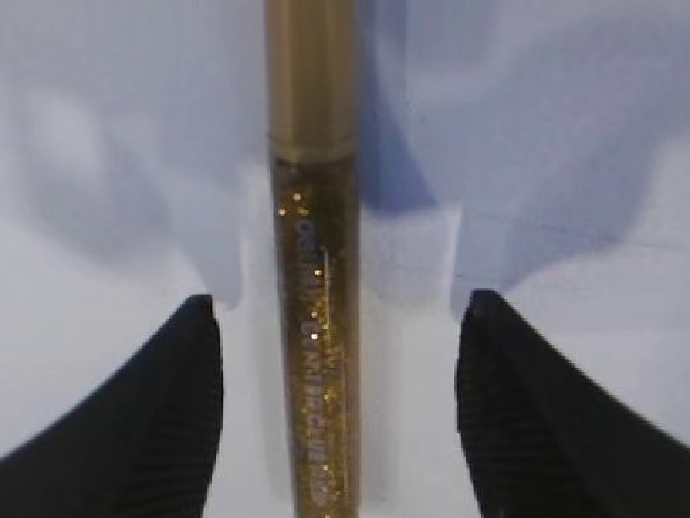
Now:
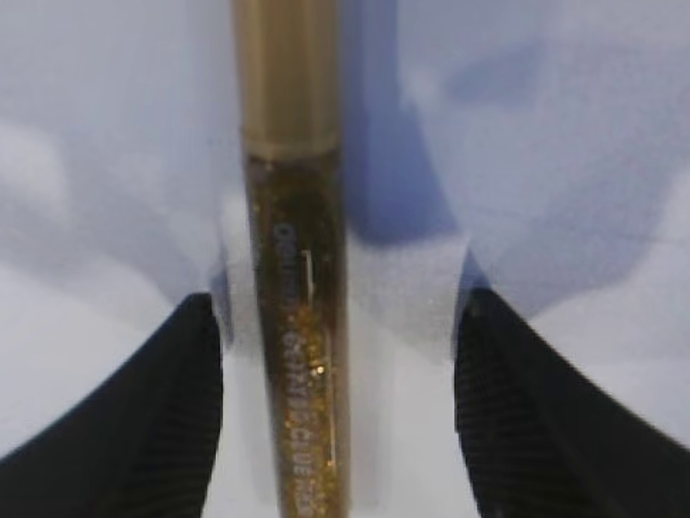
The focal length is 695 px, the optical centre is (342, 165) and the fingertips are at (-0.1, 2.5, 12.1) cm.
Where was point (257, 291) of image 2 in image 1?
[278, 281]
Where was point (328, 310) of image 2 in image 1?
[342, 304]
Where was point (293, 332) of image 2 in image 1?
[310, 321]
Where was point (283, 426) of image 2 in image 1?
[299, 412]
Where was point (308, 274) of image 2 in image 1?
[325, 267]
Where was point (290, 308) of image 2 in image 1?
[308, 299]
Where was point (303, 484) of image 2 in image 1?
[316, 471]
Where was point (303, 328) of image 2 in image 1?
[319, 318]
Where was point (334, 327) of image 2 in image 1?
[347, 318]
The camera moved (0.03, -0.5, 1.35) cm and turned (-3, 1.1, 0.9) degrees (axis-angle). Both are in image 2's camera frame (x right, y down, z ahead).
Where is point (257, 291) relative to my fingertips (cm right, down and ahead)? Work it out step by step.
Match in image 1: (278, 281)
Lens distortion: small
With the camera's turn undone = (278, 281) rotated by (3, -1.1, -0.9) degrees = (267, 245)
Parallax in y = 245 - 291 = -46 px
Pixels from centre = 245 - 165 = 80 px
Depth = (focal length * move down - pixels from centre * move ahead) / parallax = (695 * (-0.5) - 80 * 1.35) / (-46) = (-347.5 - 108) / (-46) = -455.5 / (-46) = 9.9 cm
Right of the camera = (x - centre x) * depth / focal length = (257 - 342) * 9.9 / 695 = -1.2 cm
Down from the camera = (y - centre y) * depth / focal length = (291 - 165) * 9.9 / 695 = 1.8 cm
From the fingertips = (right, down, depth) - fingertips = (-1.2, 1.8, 9.9) - (-0.1, 2.5, 12.1) = (-1.1, -0.7, -2.2) cm
Between the fingers? maybe
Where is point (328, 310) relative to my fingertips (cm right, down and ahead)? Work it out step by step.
Match in image 1: (342, 304)
Lens distortion: small
With the camera's turn undone = (342, 304) rotated by (3, -1.1, -0.9) degrees = (331, 267)
Parallax in y = 267 - 310 = -43 px
Pixels from centre = 267 - 165 = 102 px
Depth = (focal length * move down - pixels from centre * move ahead) / parallax = (695 * (-0.5) - 102 * 1.35) / (-43) = (-347.5 - 137.7) / (-43) = -485.2 / (-43) = 11.3 cm
Right of the camera = (x - centre x) * depth / focal length = (328 - 342) * 11.3 / 695 = -0.2 cm
Down from the camera = (y - centre y) * depth / focal length = (310 - 165) * 11.3 / 695 = 2.4 cm
From the fingertips = (right, down, depth) - fingertips = (-0.2, 2.4, 11.3) - (-0.1, 2.5, 12.1) = (-0.1, -0.1, -0.8) cm
Between the fingers? yes
